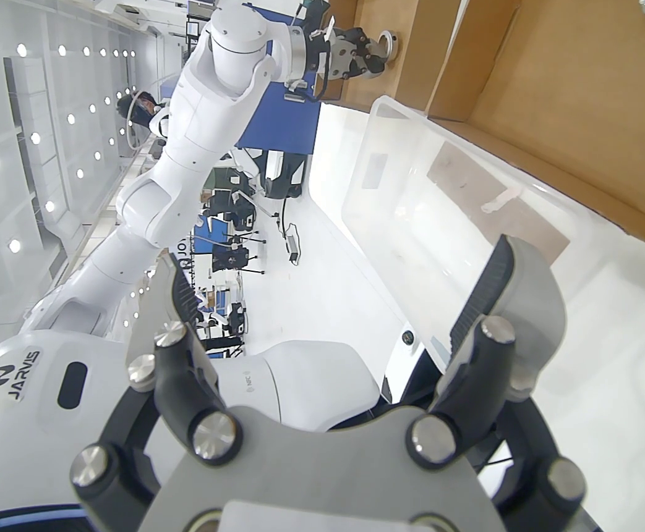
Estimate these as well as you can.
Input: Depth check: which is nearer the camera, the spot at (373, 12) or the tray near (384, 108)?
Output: tray near (384, 108)
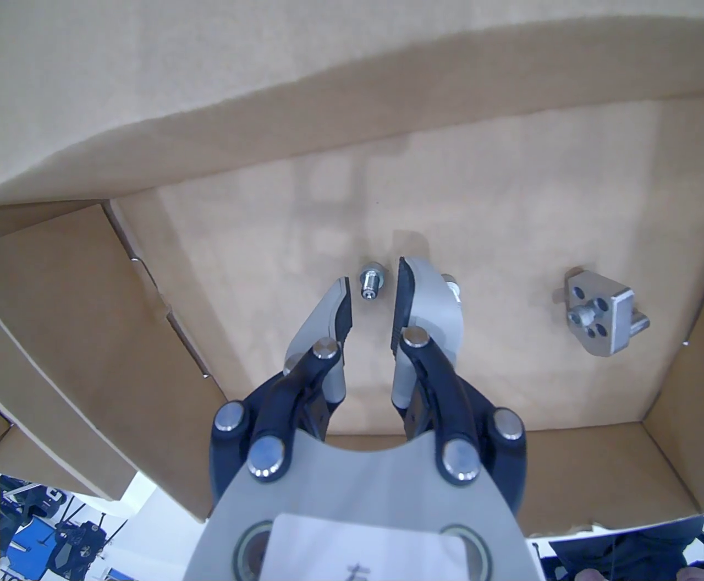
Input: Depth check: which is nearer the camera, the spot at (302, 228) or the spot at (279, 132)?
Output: spot at (279, 132)
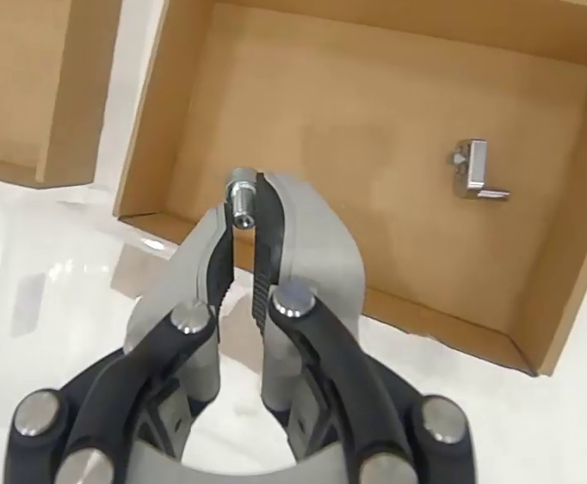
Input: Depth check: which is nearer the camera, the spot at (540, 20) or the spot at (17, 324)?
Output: spot at (540, 20)
